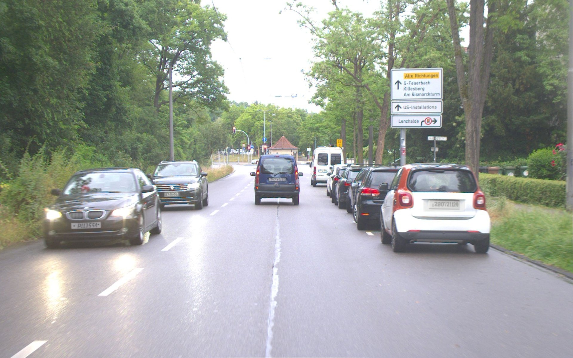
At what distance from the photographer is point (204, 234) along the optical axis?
21.1 metres

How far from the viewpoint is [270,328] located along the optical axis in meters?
9.26

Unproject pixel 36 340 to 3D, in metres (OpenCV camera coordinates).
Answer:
(-2.12, 1.40, 8.74)

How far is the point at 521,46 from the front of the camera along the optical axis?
59624 mm

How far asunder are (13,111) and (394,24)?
774 inches

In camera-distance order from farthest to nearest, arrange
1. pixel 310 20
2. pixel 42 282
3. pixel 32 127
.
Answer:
pixel 310 20, pixel 32 127, pixel 42 282

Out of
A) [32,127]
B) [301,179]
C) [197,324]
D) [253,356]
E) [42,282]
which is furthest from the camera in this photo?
[32,127]

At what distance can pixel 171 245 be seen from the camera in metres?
18.5

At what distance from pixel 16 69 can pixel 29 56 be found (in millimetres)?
2341

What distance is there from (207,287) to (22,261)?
4.91m

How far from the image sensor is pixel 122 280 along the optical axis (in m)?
13.1

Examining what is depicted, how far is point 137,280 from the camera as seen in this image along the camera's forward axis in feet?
43.1

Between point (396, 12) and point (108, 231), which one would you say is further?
point (396, 12)

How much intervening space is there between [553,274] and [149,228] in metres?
7.92

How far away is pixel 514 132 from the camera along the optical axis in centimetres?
5901

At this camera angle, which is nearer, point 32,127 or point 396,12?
point 32,127

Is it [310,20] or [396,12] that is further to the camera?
[310,20]

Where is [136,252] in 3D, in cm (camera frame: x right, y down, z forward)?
(-249, 130, 1726)

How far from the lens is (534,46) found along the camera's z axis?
196ft

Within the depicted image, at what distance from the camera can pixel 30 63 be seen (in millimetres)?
40338

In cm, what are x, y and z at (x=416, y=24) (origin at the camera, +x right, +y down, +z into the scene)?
(670, -760, 5197)

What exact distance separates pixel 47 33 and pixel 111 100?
24.6 meters

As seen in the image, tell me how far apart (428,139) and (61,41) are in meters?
24.6
